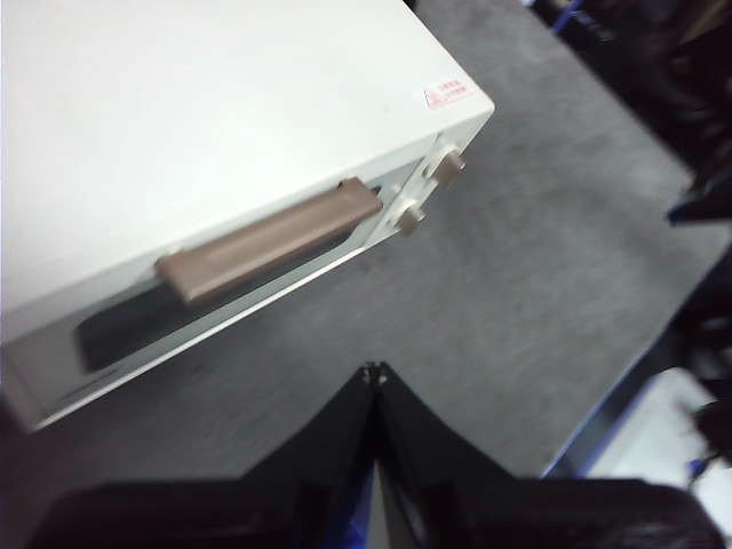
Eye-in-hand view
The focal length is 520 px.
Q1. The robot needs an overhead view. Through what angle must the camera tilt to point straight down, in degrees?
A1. 36 deg.

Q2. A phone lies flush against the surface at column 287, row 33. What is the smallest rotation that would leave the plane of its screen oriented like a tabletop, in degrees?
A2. 1 deg.

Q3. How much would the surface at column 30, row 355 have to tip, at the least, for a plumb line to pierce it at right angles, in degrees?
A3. 87 deg.

